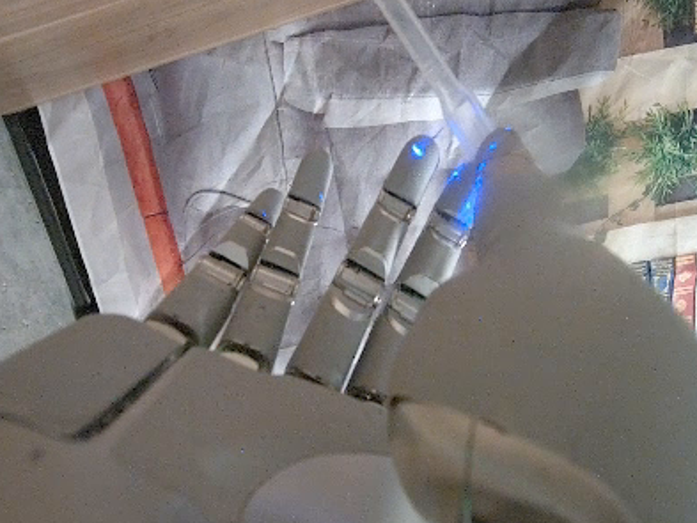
Q: Say the depth of the point at (350, 9). In millimeters, please. Digits only.
A: 523
Q: How far does the point at (641, 158) lie from the point of view of this shot (millimeters)? Digits only.
A: 552
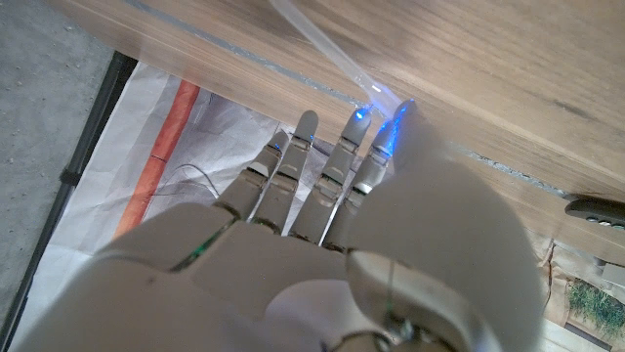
Q: Say the depth of the point at (278, 42). In millimeters, please. Digits only.
A: 197
Q: How far does the point at (510, 117) lie from the point of view of this shot (millimeters)? Digits only.
A: 172
